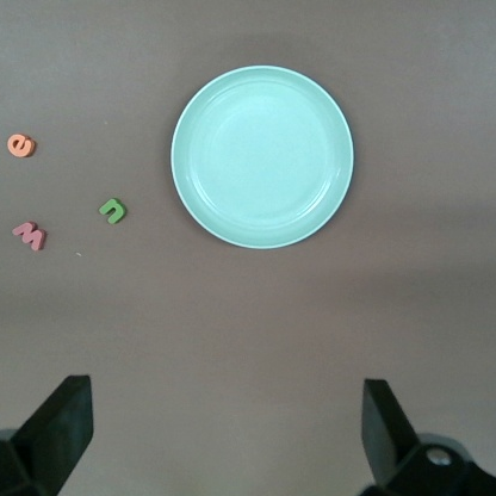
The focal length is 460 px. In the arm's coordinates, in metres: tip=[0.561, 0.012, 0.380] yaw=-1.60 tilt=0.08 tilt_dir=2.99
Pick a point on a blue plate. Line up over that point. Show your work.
Blue plate: at (262, 153)
Where the gripper would land: (252, 210)
Error right in the picture ≈ 0.013 m
Error up in the picture ≈ 0.065 m
Picture right, in the arm's axes = (cos(yaw), sin(yaw)) = (cos(-1.60), sin(-1.60)) = (-0.029, -1.000)
Picture up, in the arm's axes = (-sin(yaw), cos(yaw)) = (1.000, -0.029)
Move = error right × picture right + error up × picture up = 0.013 × (-0.029, -1.000) + 0.065 × (1.000, -0.029) = (0.065, -0.015) m
New position = tip + move = (0.561, 0.012) + (0.065, -0.015) = (0.626, -0.003) m
Distance to move = √(0.065² + (-0.015)²) = 0.067 m
Lined up already (within 0.02 m)? 0.067 ≥ 0.02, so no
